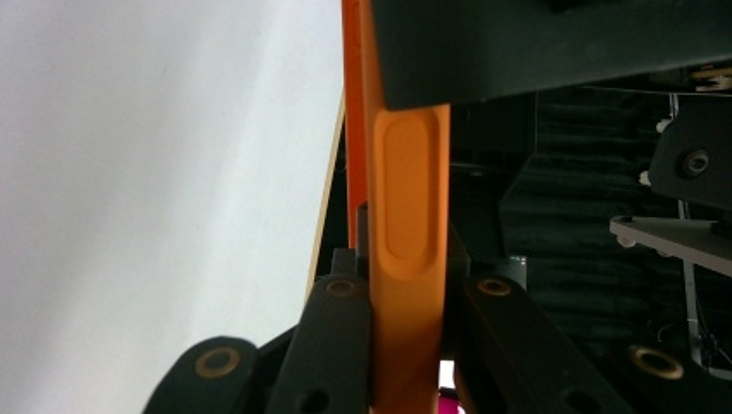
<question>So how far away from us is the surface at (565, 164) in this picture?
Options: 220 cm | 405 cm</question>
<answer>220 cm</answer>
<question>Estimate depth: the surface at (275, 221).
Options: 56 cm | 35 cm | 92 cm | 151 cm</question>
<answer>35 cm</answer>
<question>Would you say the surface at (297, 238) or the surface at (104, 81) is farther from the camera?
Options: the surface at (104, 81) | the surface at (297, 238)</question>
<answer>the surface at (297, 238)</answer>
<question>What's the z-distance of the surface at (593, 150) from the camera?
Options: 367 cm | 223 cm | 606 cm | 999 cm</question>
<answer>223 cm</answer>
